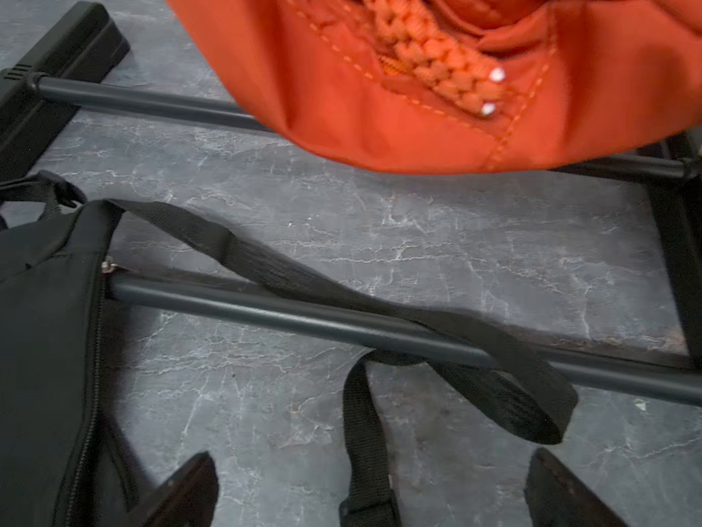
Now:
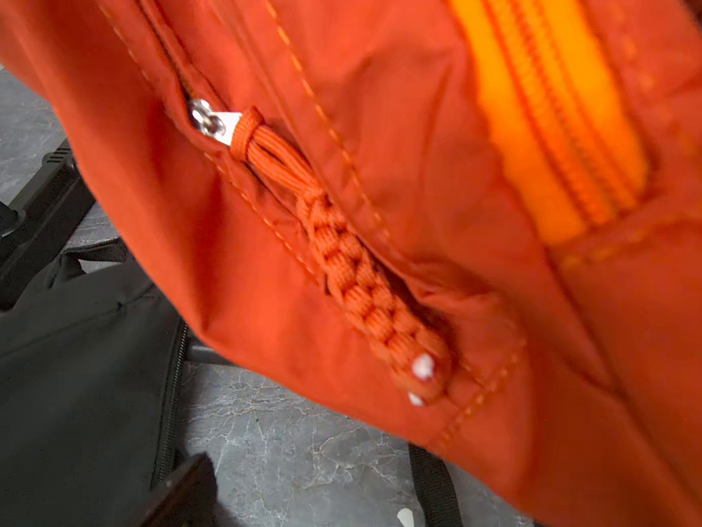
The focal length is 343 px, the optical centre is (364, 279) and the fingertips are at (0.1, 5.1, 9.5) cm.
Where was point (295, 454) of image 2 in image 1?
[272, 412]
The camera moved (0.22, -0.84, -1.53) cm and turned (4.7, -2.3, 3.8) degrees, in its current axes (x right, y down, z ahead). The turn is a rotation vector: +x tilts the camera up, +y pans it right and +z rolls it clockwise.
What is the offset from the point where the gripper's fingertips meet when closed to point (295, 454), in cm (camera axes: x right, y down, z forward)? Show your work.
Match in image 1: (272, 412)
Lens distortion: small
With the camera's turn undone = (272, 412) rotated by (-4.7, 2.3, -3.8) degrees = (294, 450)
Parallax in y = 450 − 454 = -4 px, too small to triangulate
Depth ≈ 22.1 cm
Right of the camera ≈ -4.5 cm
Down from the camera ≈ 10.5 cm
Offset = (right, down, depth) − fingertips = (-4.5, 10.5, 22.1) − (0.1, 5.1, 9.5) = (-4.6, 5.4, 12.6) cm
Would the fingertips close on that exact spot? no
